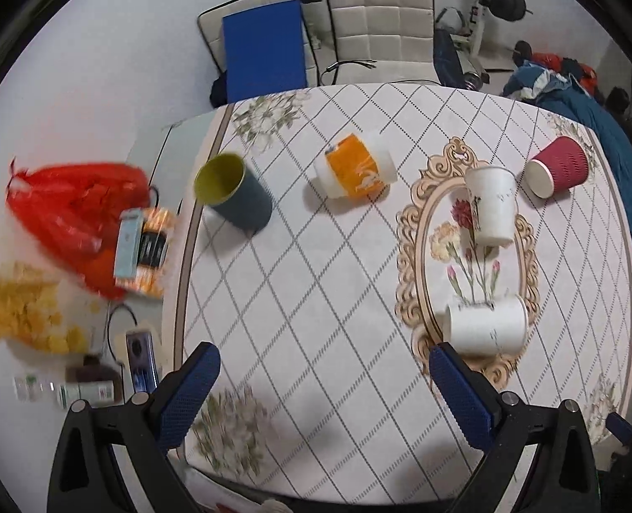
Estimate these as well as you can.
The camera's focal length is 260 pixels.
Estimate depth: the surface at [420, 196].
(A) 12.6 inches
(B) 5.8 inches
A
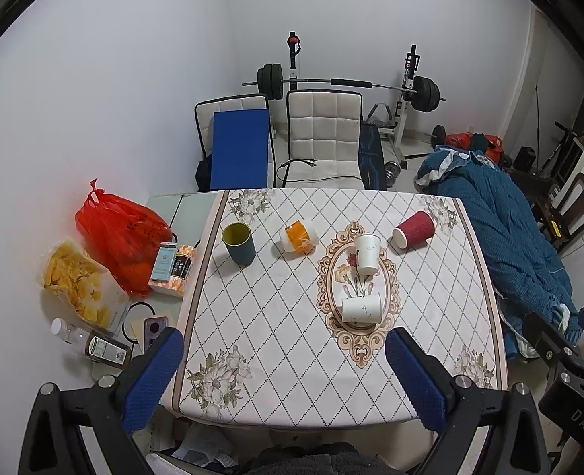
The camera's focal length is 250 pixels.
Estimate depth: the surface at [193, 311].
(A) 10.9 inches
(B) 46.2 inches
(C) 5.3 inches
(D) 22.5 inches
D
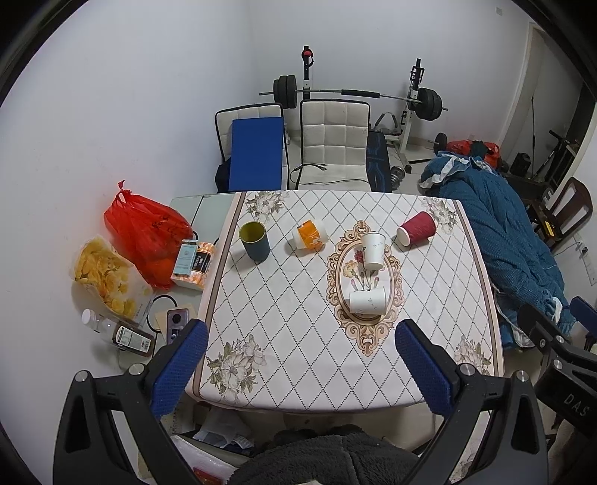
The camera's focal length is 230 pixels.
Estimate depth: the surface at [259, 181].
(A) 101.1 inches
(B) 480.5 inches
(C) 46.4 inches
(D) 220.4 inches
C
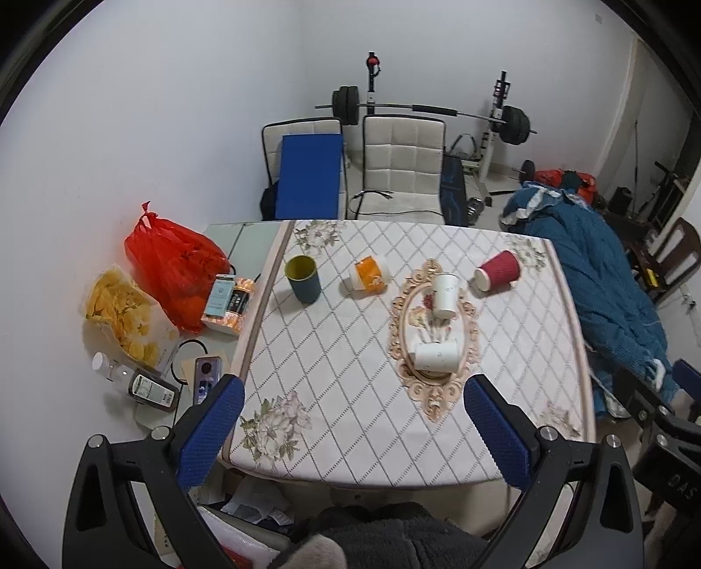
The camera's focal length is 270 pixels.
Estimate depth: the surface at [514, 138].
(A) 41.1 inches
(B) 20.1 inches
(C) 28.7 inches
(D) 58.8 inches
D
